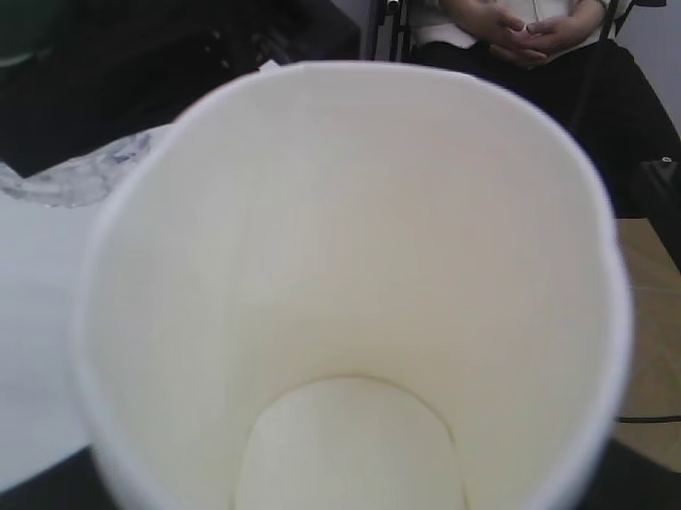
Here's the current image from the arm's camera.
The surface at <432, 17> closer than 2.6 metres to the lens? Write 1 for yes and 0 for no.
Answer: 1
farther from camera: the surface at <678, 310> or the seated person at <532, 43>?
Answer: the surface at <678, 310>
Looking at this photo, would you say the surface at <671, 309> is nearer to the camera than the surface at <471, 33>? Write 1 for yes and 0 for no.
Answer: 0
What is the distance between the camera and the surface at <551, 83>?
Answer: 1.21 metres
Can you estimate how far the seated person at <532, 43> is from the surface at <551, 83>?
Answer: 0.10 metres
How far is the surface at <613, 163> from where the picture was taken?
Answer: 1.17 metres
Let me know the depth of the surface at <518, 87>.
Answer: 1.22 metres
